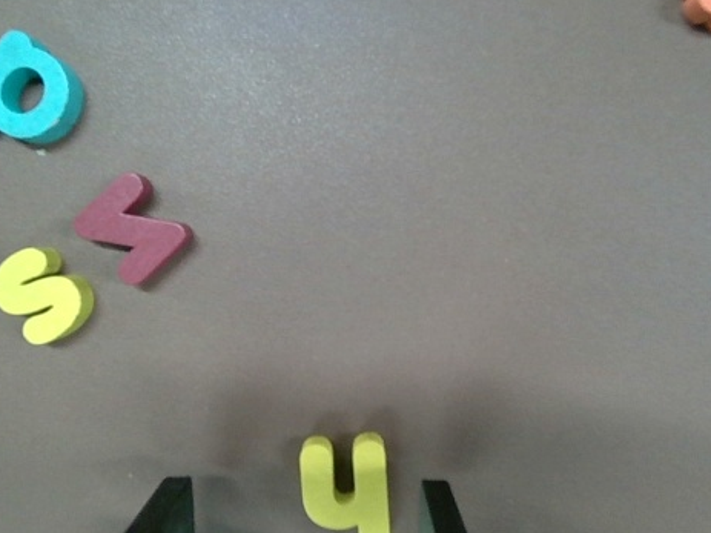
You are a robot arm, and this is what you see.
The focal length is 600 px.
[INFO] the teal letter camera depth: 15.7 cm.
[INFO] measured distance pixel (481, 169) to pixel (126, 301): 10.4 cm.
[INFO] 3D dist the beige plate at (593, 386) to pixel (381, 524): Not in frame.
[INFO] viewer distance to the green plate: Green plate not found.
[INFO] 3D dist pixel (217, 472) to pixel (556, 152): 13.0 cm.
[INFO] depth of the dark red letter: 15.5 cm.
